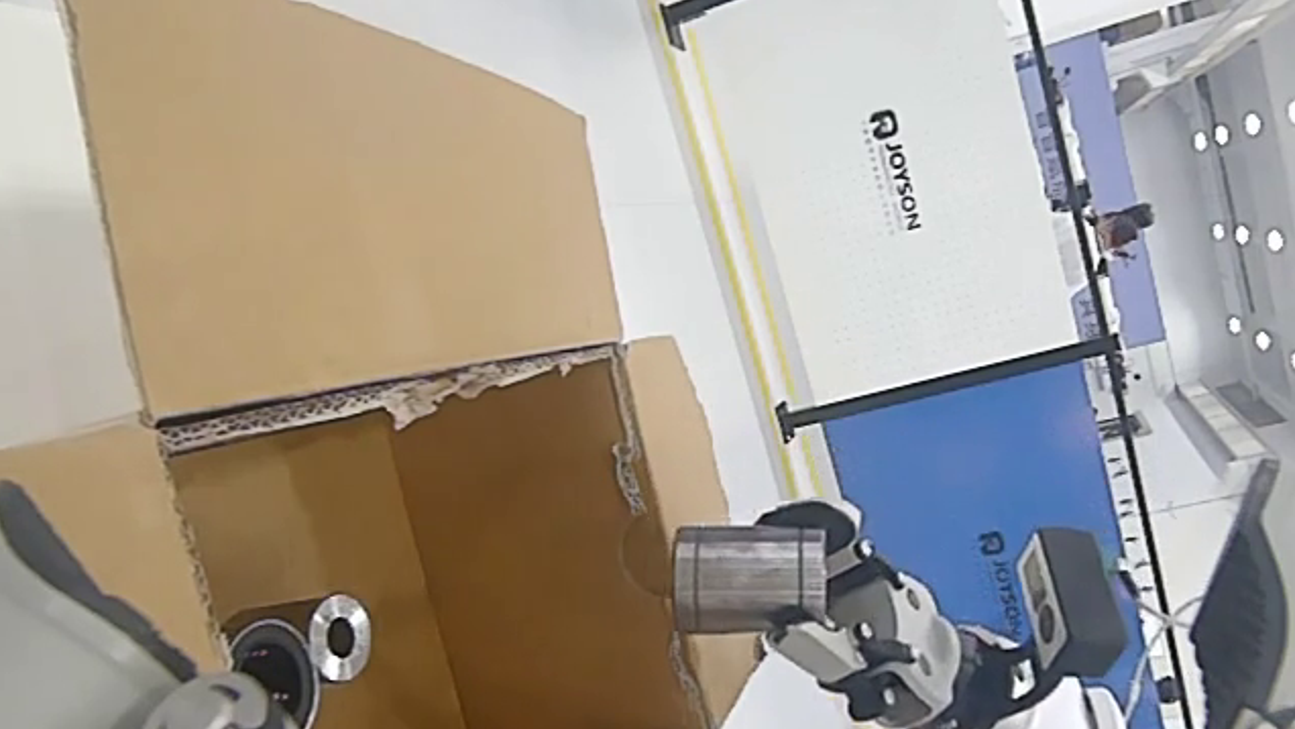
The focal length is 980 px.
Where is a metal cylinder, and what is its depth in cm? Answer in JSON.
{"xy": [738, 579], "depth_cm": 44.7}
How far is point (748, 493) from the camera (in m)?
2.974
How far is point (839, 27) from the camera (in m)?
2.986
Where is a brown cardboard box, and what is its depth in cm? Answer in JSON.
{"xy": [396, 394], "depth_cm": 34.3}
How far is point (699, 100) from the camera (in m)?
3.206
